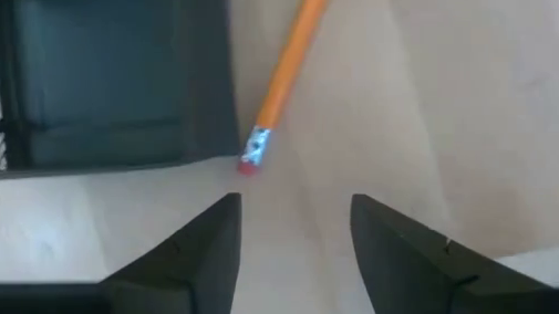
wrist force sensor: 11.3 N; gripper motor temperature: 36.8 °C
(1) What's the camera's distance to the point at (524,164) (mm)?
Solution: The point at (524,164) sits about 125 millimetres away.
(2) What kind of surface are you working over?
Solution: A pale, light-coloured flat surface, like a tabletop.
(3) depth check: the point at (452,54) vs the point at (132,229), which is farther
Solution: The point at (132,229) is farther.
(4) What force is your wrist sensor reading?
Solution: 11.3 N
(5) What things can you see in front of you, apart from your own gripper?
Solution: a pencil and a dark tray
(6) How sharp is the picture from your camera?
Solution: somewhat blurry
